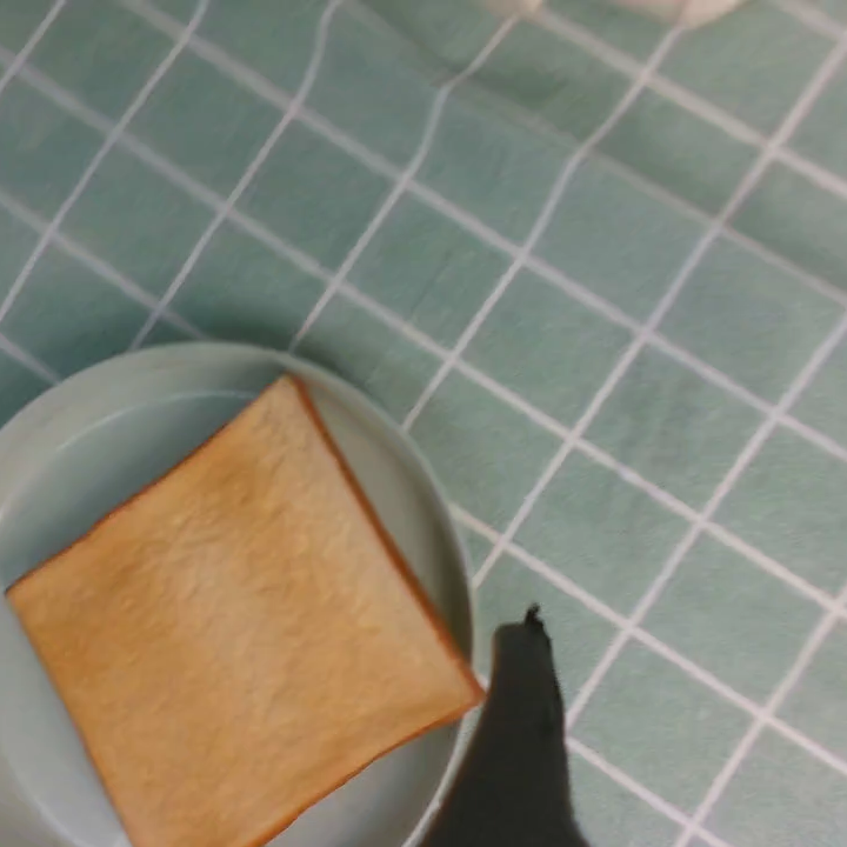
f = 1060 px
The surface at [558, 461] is 0.0cm above the table.
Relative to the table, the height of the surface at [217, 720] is 3.8cm.
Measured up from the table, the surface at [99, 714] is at 3.3cm.
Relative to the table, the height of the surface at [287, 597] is 3.9cm.
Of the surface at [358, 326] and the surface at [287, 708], the surface at [358, 326] is lower.
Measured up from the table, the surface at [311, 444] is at 3.4cm.
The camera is 34.6cm above the table.
